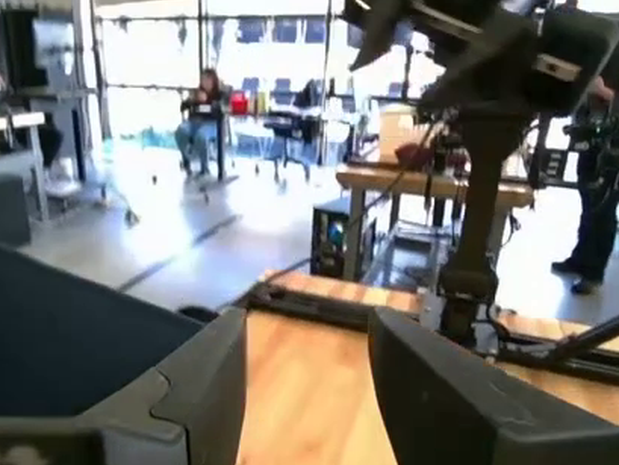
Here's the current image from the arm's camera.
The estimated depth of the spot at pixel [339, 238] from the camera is 2.8 m.
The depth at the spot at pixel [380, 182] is 2.1 m.
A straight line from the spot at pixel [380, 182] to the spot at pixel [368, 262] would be 0.8 m long.
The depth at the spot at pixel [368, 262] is 2.8 m.
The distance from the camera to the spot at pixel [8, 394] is 0.4 m.
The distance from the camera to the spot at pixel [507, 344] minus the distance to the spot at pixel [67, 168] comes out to -3.6 m.
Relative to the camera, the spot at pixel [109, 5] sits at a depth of 5.2 m.
